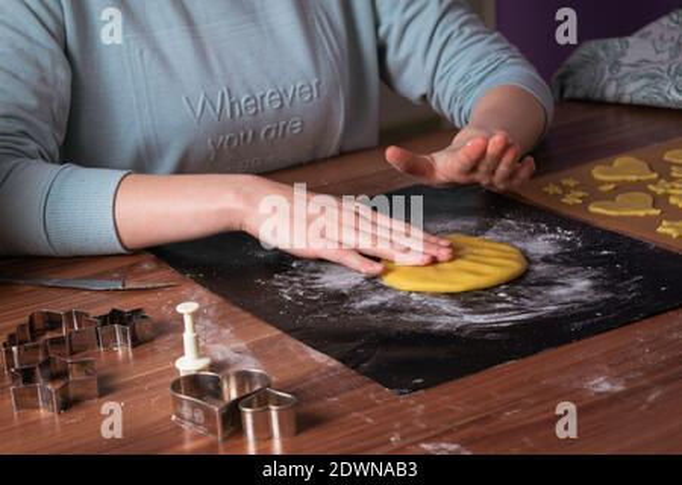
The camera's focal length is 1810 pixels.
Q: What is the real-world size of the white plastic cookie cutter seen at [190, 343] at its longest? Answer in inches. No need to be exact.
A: 2 in
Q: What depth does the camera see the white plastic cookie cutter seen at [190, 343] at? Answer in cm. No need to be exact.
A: 139 cm
